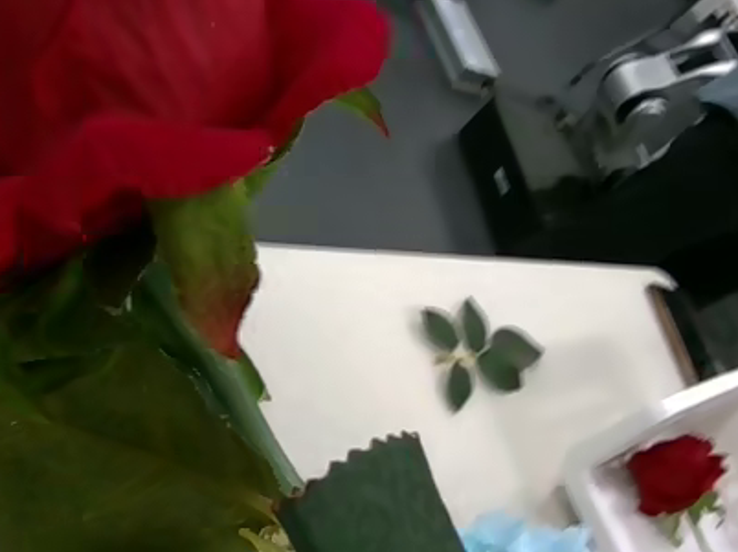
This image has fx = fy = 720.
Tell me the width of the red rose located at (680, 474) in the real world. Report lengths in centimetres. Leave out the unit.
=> 5.8
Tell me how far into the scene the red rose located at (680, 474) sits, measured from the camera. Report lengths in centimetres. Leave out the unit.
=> 62.3
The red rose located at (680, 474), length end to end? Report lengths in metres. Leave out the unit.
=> 0.082
